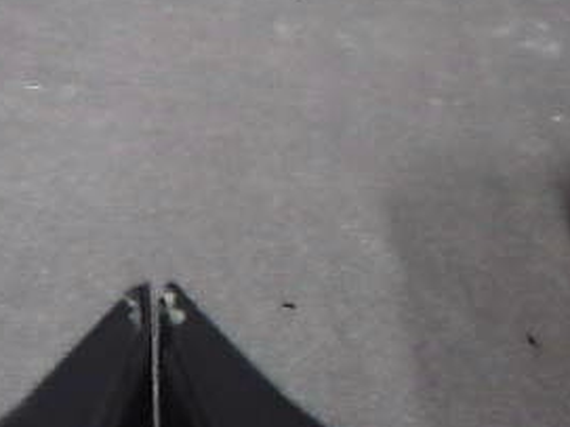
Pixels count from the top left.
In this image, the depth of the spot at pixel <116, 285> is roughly 314 mm.
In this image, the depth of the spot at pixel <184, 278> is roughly 319 mm.
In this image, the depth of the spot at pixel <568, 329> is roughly 318 mm.
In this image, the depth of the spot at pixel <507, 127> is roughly 410 mm.
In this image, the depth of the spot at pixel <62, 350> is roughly 289 mm.
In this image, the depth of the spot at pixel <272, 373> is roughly 291 mm.
